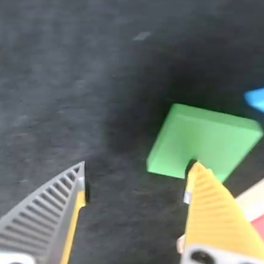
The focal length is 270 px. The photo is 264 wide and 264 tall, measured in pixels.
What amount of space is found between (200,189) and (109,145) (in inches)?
1.67

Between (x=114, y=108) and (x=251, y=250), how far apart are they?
65 mm

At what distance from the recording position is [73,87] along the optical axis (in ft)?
0.34

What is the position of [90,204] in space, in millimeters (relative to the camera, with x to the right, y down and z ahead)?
(-23, 40, 152)

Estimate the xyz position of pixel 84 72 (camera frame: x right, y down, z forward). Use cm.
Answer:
(-1.7, -2.2, 10.0)

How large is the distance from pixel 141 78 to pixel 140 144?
33 millimetres

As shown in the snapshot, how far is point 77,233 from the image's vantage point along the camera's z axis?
0.17 metres

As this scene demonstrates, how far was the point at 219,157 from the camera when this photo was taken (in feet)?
0.39

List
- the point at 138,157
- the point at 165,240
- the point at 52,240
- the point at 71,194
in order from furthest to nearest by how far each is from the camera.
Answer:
the point at 165,240 > the point at 138,157 > the point at 71,194 > the point at 52,240

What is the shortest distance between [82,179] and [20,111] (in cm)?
3.9

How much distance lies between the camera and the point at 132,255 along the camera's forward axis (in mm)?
187

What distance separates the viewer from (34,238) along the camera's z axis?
8.1 centimetres

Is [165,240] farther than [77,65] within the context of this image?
Yes

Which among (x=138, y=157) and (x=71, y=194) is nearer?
(x=71, y=194)

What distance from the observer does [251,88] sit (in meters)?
0.10

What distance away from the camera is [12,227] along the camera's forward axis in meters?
0.08

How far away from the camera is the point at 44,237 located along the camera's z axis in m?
0.08

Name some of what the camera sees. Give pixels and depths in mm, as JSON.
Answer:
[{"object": "green square", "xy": [205, 144], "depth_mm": 115}]
